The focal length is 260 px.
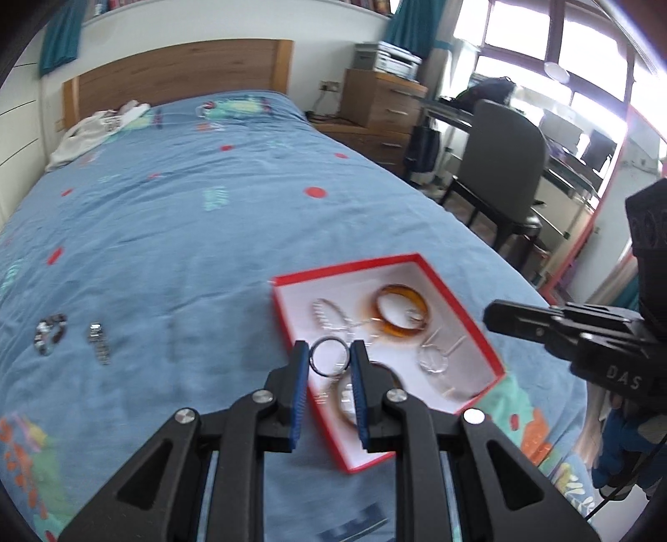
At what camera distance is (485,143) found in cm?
81.8

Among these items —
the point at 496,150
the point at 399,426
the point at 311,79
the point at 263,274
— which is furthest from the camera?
the point at 311,79

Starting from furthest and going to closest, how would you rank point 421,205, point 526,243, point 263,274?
point 526,243
point 421,205
point 263,274

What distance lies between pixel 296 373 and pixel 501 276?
1.485 feet

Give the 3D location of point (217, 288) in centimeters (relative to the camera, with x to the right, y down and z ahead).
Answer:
(-13.4, 1.0, 28.6)

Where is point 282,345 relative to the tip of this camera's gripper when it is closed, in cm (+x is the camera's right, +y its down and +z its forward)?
(-4.7, 3.1, 11.7)

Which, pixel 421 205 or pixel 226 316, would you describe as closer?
pixel 226 316

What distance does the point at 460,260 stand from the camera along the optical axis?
40.2 centimetres

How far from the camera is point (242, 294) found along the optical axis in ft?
0.939

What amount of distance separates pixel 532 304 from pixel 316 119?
64.40 inches

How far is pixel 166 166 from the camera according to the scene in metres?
0.522

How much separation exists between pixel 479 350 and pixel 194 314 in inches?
13.17

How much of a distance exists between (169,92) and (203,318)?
1.601m

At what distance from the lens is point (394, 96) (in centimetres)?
137.3

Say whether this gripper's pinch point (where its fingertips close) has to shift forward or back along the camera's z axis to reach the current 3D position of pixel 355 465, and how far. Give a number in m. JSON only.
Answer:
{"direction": "forward", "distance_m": 0.029}

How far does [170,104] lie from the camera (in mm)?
898

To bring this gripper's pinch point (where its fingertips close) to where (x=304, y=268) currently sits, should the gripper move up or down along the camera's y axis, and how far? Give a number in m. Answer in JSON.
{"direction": "up", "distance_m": 0.051}

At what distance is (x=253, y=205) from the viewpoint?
43.1 centimetres

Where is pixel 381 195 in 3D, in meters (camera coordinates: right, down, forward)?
(0.111, -0.185, 0.528)

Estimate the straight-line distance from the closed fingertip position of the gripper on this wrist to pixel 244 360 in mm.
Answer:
137

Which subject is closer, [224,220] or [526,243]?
[224,220]

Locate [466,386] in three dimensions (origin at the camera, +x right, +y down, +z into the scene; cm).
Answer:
(15.8, 12.3, 24.8)

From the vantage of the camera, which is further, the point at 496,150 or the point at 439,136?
the point at 439,136

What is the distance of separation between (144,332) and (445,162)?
6.750 feet

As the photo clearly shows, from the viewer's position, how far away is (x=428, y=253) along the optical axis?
39.8 centimetres

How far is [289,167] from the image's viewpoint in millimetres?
583

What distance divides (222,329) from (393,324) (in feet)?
0.620
